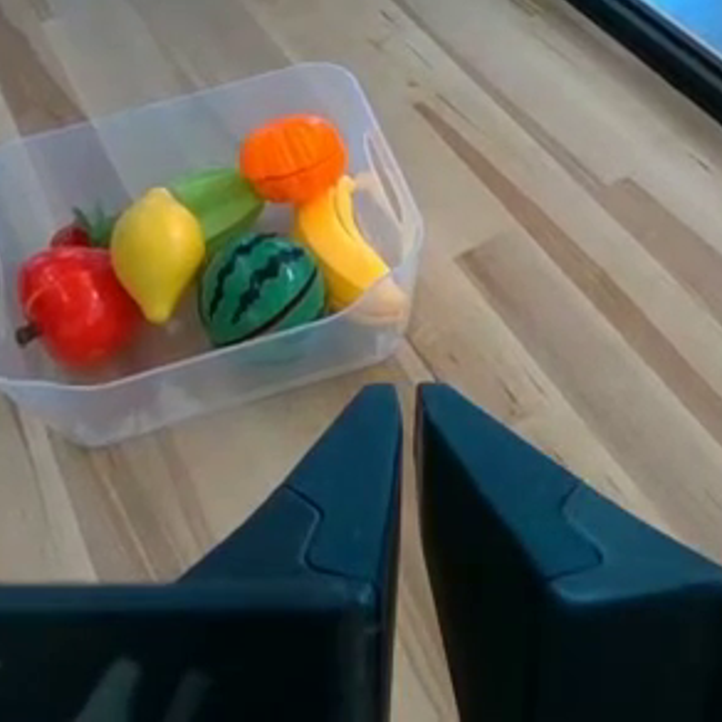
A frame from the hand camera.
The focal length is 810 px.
Going straight from the dark green striped melon at 260,290 to the produce at 293,152 covers 0.077 metres.
The width of the produce at 293,152 is 0.052 metres.
Measured from the camera, the produce at 293,152 is 0.399 metres away.
The estimated depth of the dark green striped melon from the camera is 0.365 metres.
